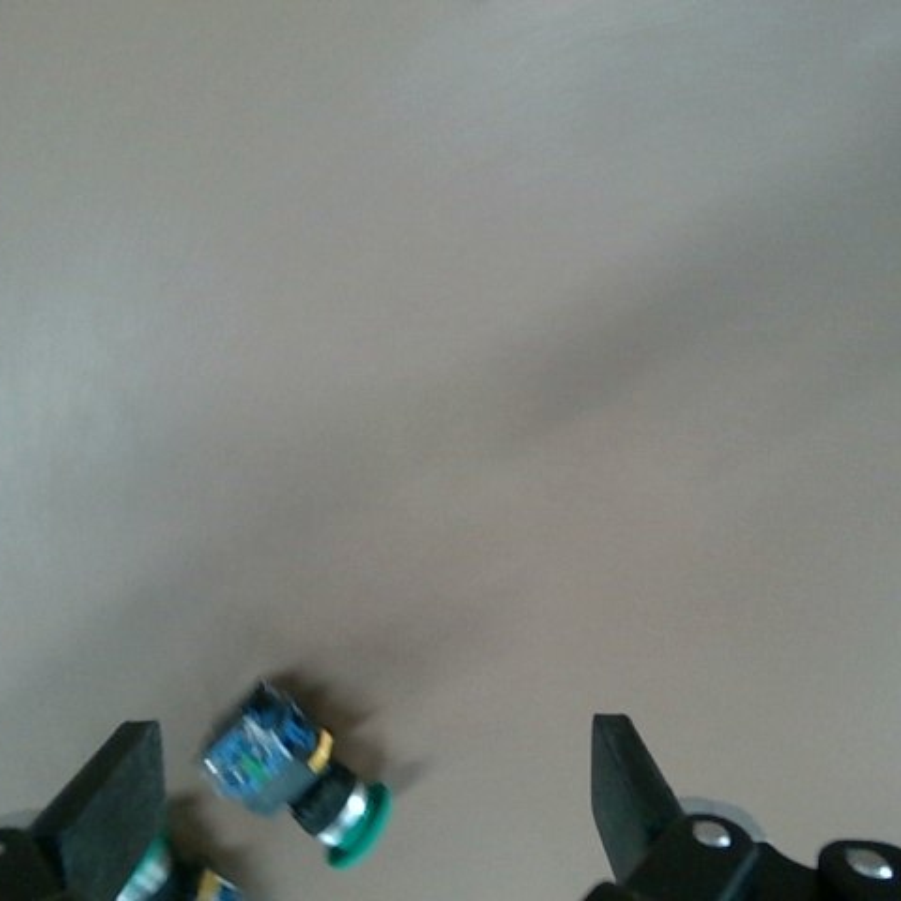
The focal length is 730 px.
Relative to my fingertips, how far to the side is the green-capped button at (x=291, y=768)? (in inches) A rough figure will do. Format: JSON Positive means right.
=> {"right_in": -2}
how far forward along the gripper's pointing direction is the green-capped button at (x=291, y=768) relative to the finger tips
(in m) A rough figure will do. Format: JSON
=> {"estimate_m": 0.12}
